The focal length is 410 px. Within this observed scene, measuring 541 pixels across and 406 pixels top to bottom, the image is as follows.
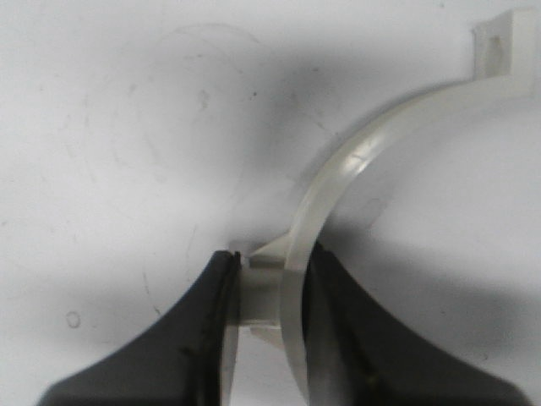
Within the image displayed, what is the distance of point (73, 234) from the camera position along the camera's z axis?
0.13 m

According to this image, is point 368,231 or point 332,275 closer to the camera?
point 332,275

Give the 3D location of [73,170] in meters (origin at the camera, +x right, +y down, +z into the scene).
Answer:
(-0.061, -0.004, 0.128)

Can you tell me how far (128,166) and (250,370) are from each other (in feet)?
0.25

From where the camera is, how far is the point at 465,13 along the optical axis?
4.58 inches

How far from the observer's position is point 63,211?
13.0 centimetres

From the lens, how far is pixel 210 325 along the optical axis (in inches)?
3.15

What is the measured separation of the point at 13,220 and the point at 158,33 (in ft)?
0.24

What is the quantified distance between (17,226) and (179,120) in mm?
62

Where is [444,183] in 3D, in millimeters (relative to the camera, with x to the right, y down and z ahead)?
(51, 0, 123)

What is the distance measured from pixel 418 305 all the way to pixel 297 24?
0.09 m

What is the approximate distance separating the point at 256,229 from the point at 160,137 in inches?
1.59

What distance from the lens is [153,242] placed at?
130 mm

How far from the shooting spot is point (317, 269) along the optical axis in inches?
4.24

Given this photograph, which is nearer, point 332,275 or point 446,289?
point 332,275

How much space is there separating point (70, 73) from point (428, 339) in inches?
5.35

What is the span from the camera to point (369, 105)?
0.12 m

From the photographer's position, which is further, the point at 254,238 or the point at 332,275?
the point at 254,238

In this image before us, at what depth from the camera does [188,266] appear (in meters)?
0.13

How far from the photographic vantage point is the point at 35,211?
0.428 ft

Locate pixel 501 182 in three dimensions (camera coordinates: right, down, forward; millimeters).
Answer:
(67, -1, 122)
